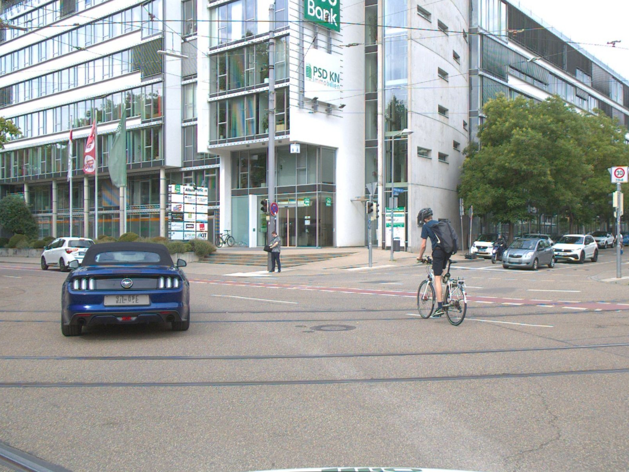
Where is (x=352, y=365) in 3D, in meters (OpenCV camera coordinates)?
(0.45, 1.44, 7.41)

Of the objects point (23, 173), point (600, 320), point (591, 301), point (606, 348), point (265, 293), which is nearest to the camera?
point (606, 348)

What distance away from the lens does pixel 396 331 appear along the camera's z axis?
10.1 meters

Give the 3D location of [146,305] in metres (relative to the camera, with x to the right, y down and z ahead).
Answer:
(-2.30, 0.91, 8.77)

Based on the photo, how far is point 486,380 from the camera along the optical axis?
260 inches

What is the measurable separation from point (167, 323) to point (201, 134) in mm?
37215

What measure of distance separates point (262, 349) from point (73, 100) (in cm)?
5507

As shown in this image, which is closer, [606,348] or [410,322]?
[606,348]

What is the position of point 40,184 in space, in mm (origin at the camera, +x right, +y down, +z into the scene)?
(-26921, -4795, 63394)

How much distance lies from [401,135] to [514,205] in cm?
875

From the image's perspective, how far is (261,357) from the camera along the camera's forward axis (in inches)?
312

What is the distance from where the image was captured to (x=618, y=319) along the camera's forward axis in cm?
1128

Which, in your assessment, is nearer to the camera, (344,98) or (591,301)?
(591,301)

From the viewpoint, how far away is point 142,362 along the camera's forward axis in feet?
25.5

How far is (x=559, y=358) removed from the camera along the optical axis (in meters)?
7.68

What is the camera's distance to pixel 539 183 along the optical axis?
40052 mm

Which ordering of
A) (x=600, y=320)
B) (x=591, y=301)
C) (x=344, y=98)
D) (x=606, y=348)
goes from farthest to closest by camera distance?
(x=344, y=98)
(x=591, y=301)
(x=600, y=320)
(x=606, y=348)

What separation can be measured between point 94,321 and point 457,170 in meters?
40.5

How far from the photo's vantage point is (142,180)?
54.3 metres

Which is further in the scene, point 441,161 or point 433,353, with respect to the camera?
point 441,161

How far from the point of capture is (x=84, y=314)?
8742mm

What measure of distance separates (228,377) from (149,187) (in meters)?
48.3

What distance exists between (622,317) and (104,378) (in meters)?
9.18
